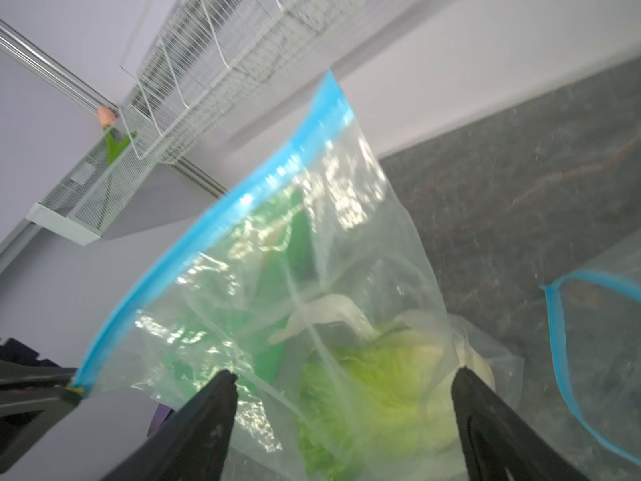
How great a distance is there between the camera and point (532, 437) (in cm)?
6.4

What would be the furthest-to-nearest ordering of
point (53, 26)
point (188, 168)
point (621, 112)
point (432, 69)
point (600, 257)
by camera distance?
point (188, 168) → point (53, 26) → point (432, 69) → point (621, 112) → point (600, 257)

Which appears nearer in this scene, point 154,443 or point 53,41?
point 154,443

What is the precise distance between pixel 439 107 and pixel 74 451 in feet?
3.11

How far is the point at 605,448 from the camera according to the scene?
19.1 cm

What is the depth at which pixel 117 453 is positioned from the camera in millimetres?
637

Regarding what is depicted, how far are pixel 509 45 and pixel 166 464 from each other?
53.6 centimetres

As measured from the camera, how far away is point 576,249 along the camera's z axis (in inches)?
10.23

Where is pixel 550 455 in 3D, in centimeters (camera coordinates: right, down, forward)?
(5.3, 4.6, 5.9)

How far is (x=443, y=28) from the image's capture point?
37.8cm

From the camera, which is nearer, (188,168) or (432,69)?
(432,69)

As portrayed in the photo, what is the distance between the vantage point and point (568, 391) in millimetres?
218

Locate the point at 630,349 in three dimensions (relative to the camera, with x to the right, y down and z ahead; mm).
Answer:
(258, 85, 204)

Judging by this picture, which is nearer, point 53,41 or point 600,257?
point 600,257

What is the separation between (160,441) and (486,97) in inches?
21.79

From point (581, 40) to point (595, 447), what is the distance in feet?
1.49

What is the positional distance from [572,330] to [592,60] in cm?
36.9

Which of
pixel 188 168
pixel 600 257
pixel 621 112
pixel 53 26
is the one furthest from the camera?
pixel 188 168

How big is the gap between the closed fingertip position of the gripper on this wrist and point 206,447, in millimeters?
45

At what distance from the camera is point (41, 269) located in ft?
1.98

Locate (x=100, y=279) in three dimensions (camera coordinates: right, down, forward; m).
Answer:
(-0.502, 0.082, 0.668)

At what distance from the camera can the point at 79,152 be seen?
0.68 meters

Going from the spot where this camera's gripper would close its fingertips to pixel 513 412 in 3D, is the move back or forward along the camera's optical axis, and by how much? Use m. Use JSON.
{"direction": "back", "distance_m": 0.024}

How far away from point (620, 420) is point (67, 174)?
0.94 metres

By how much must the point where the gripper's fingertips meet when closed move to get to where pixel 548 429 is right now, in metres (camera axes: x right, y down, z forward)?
(0.185, 0.101, 0.120)

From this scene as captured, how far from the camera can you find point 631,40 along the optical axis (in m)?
0.32

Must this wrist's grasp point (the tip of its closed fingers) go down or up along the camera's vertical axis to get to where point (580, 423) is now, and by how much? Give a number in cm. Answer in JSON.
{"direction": "down", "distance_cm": 9.1}
